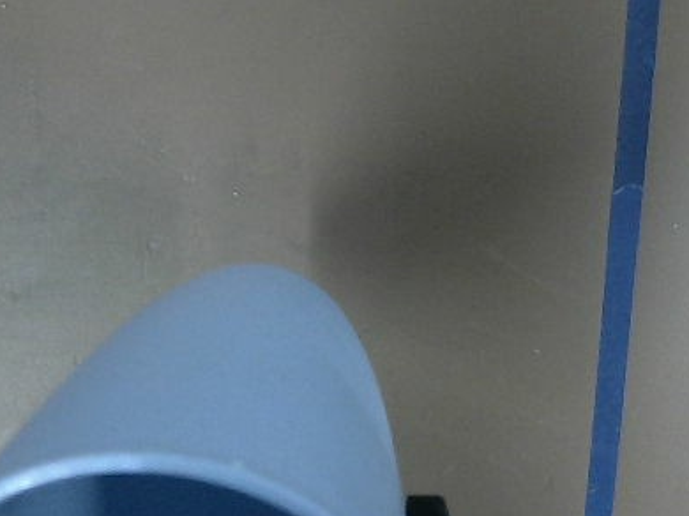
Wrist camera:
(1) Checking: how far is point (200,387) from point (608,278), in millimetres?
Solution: Roughly 183 millimetres.
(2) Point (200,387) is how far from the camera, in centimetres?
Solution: Estimated at 12.8 centimetres.
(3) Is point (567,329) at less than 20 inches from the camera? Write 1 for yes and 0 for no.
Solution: 1
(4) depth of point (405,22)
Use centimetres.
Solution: Estimated at 25.5 centimetres.
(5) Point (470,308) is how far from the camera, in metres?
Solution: It's about 0.275 metres away.
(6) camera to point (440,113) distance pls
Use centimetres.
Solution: Its depth is about 26.1 centimetres.
